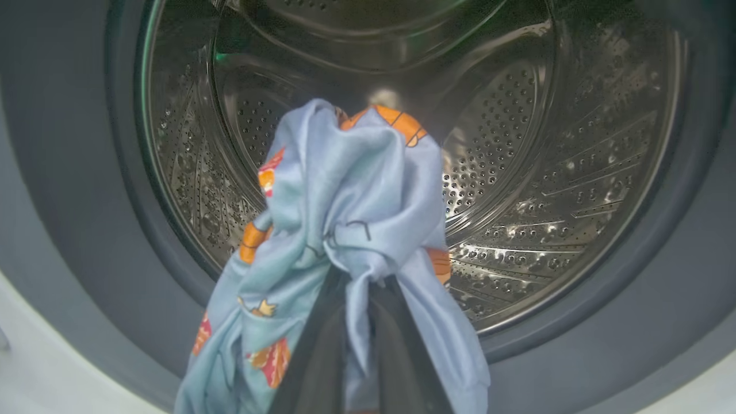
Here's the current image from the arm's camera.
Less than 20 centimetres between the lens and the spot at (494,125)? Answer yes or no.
No
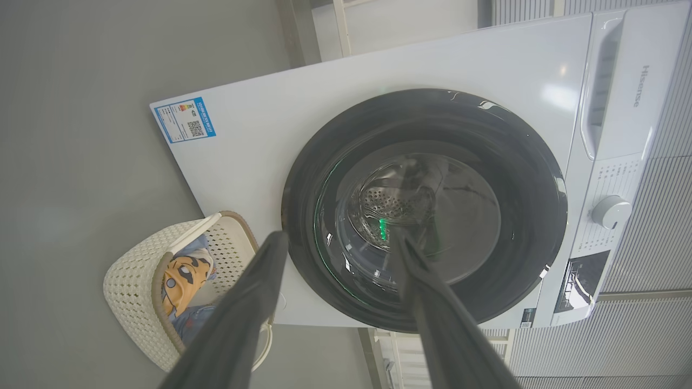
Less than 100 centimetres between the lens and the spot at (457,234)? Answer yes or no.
Yes
